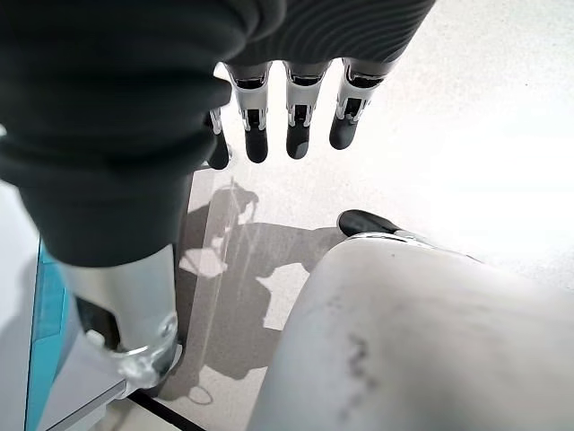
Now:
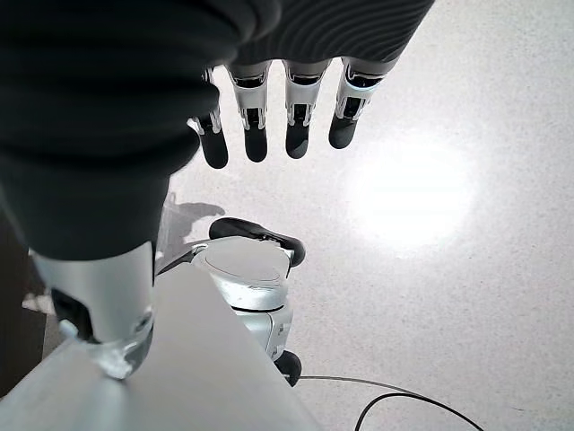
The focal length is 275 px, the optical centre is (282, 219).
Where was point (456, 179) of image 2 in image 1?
out of view
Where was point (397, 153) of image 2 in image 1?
[555, 156]
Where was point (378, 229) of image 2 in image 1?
[522, 235]
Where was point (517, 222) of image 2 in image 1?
out of view
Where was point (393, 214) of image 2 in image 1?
[541, 220]
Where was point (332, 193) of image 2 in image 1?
[470, 194]
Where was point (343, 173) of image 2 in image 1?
[486, 174]
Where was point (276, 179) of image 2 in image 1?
[409, 177]
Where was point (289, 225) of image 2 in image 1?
[418, 223]
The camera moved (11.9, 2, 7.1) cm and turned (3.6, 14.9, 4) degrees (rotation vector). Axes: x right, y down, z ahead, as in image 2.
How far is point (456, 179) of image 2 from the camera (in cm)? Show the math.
Same point in image 1: out of view, so can't triangulate
Depth ≈ 54.9 cm
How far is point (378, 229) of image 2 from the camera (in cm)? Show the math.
Same point in image 1: (522, 235)
Lens distortion: small
Corrected for the turn = (522, 235) rotated by (-3.6, -14.9, -4) degrees = (419, 237)
Parallax in x = 419 − 378 = 41 px
Pixels from centre = 419 − 282 = 137 px
Depth = (focal length × move right − pixels from centre × move ahead) ÷ parallax = (275 × 11.9 − 137 × 7.1) ÷ 41 = (3272.5 − 972.7) ÷ 41 = 2299.8 ÷ 41 = 56.1 cm
